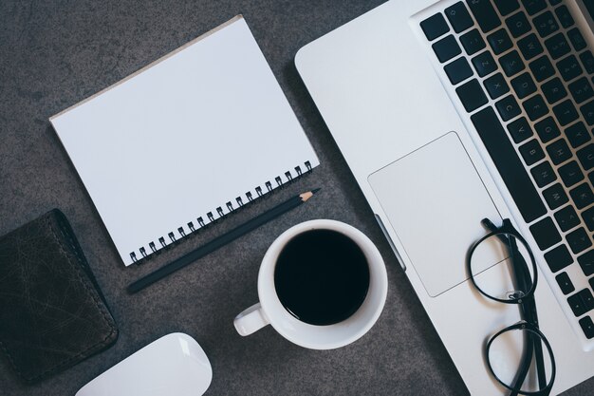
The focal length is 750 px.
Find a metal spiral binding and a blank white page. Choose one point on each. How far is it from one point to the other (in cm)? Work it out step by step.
Metal spiral binding: pixel (219, 214), depth ≈ 60.6 cm
Blank white page: pixel (183, 140), depth ≈ 60.4 cm
Gap across the image ≈ 6.6 cm
Depth gap = 60.6 - 60.4 = 0.2 cm
Total distance = sqrt(gap across the image^2 + depth gap^2) = sqrt(6.6^2 + 0.2^2) = 6.6 cm
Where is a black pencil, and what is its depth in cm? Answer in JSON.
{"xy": [220, 241], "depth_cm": 61.4}
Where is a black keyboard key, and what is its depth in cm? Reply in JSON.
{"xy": [509, 164], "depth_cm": 58.5}
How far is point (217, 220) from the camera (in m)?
0.62
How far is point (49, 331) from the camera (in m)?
0.60
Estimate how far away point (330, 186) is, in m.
0.62
